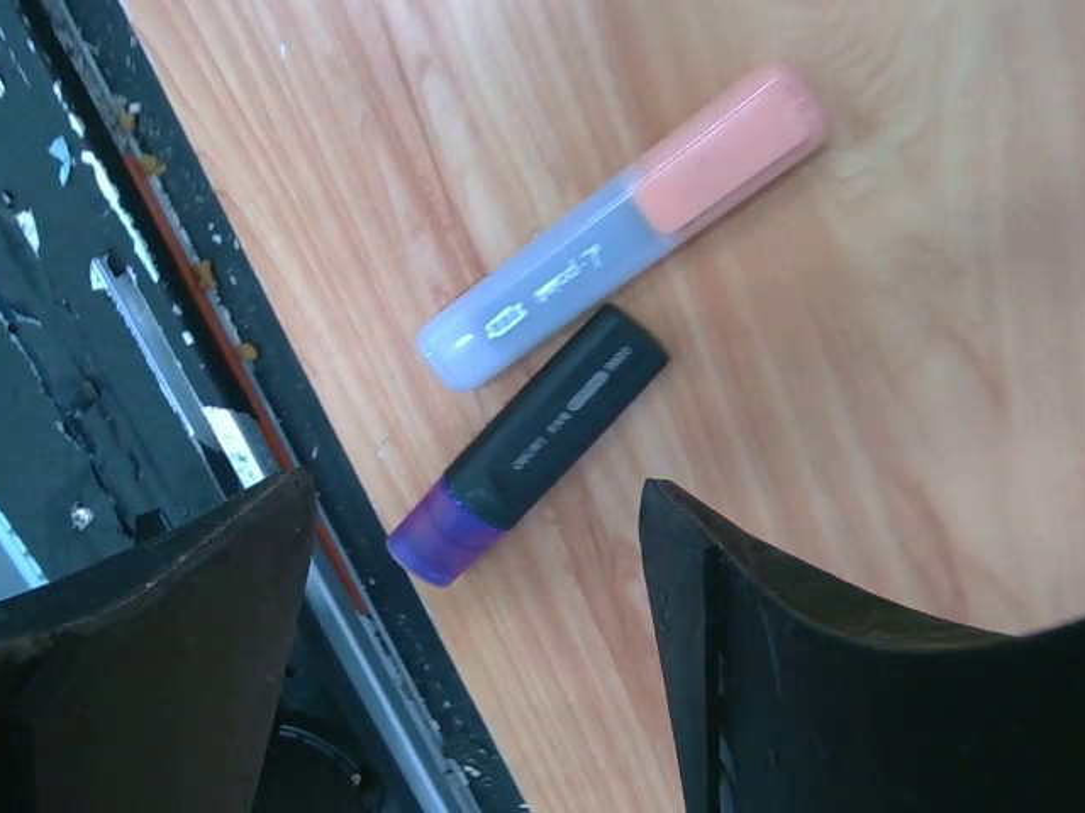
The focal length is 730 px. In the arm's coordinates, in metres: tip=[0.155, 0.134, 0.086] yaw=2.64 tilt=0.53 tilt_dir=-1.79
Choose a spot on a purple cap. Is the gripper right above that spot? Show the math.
Purple cap: pixel (443, 537)
Going straight down, the gripper lands at: (521, 385)
Error right in the picture ~ -0.024 m
Error up in the picture ~ -0.048 m
Picture right, in the arm's axes = (cos(yaw), sin(yaw)) = (cos(2.64), sin(2.64)) = (-0.877, 0.481)
Picture up, in the arm's axes = (-sin(yaw), cos(yaw)) = (-0.481, -0.877)
Move = error right * picture right + error up * picture up = -0.024 * (-0.877, 0.481) + (-0.048) * (-0.481, -0.877) = (0.044, 0.031) m
Target = tip + move = (0.155, 0.134) + (0.044, 0.031) = (0.199, 0.165) m
Distance to move = sqrt(0.044**2 + 0.031**2) = 0.054 m
Lined up (within 0.02 m)? 0.054 >= 0.02, so no
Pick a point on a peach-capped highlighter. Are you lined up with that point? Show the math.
Peach-capped highlighter: pixel (756, 127)
Going straight down, the gripper lands at: (521, 385)
Error right in the picture ~ 0.056 m
Error up in the picture ~ 0.068 m
Picture right, in the arm's axes = (cos(yaw), sin(yaw)) = (cos(2.64), sin(2.64)) = (-0.877, 0.481)
Picture up, in the arm's axes = (-sin(yaw), cos(yaw)) = (-0.481, -0.877)
Move = error right * picture right + error up * picture up = 0.056 * (-0.877, 0.481) + 0.068 * (-0.481, -0.877) = (-0.082, -0.033) m
Target = tip + move = (0.155, 0.134) + (-0.082, -0.033) = (0.073, 0.101) m
Distance to move = sqrt((-0.082)**2 + (-0.033)**2) = 0.088 m
Lined up (within 0.02 m)? 0.088 >= 0.02, so no
